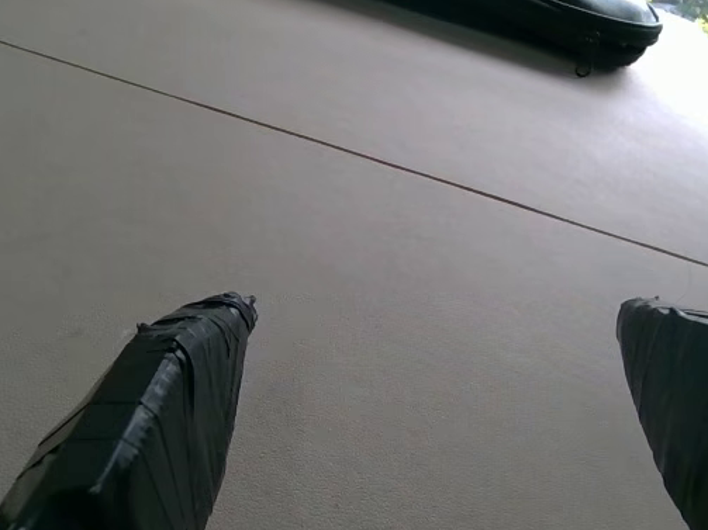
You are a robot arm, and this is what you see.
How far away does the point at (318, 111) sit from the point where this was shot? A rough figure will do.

The point at (318, 111) is at a depth of 10 in.

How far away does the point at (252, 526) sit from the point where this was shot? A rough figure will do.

The point at (252, 526) is at a depth of 5 in.

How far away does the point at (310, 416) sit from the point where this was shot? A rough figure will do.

The point at (310, 416) is at a depth of 6 in.

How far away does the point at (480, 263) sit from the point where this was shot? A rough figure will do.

The point at (480, 263) is at a depth of 8 in.

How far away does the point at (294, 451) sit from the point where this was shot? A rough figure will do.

The point at (294, 451) is at a depth of 5 in.

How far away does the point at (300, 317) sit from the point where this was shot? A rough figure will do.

The point at (300, 317) is at a depth of 7 in.

